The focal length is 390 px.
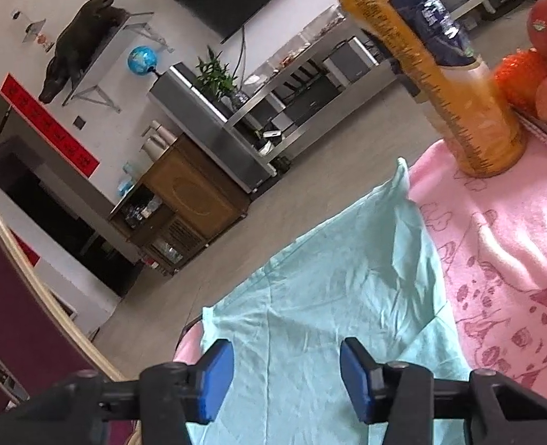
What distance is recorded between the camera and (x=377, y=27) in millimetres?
343

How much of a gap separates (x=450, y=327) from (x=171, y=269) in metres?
2.634

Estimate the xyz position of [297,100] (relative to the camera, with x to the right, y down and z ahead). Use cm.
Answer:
(14.1, -73.3, 230.6)

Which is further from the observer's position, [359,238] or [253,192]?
[253,192]

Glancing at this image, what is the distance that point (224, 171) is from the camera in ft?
8.289

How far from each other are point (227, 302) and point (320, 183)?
1.365 metres

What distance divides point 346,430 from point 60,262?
3835mm

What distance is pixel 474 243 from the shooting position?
1.145ft

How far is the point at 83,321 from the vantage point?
364.9 centimetres

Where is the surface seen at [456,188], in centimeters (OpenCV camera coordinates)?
(21.2, -4.3, 42.6)

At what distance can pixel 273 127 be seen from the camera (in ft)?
7.946

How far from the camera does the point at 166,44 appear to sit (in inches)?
90.95

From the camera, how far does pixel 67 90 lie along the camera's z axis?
252.1 cm

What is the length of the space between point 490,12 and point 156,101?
2054 millimetres

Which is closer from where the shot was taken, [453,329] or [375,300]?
[453,329]

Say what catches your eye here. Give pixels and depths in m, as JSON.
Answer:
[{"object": "orange juice bottle", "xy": [442, 66], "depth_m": 0.342}, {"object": "pink blanket", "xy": [522, 285], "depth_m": 0.270}]

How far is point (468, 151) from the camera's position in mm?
392

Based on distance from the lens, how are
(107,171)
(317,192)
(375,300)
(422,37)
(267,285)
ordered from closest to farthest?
(422,37), (375,300), (267,285), (317,192), (107,171)
